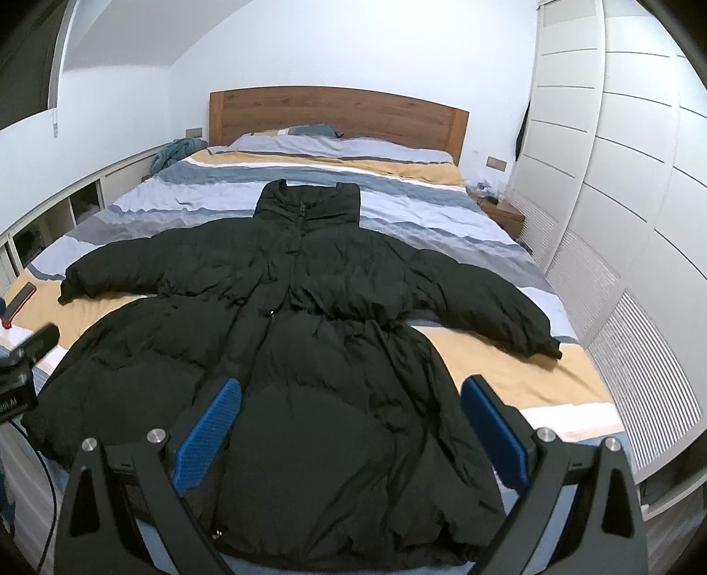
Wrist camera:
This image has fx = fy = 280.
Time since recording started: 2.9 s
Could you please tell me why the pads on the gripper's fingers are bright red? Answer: They're actually blue, not red.
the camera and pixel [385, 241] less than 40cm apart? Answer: Nope
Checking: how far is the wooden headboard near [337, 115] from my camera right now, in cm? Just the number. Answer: 155.6
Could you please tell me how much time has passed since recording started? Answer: 2.9 seconds.
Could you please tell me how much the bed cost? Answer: I'm sorry, but the photo can't show what the bed cost.
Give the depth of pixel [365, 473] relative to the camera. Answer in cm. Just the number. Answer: 20.8
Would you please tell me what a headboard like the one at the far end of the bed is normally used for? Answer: It is normally used to support a person's back or pillows and to finish the head of the bed.
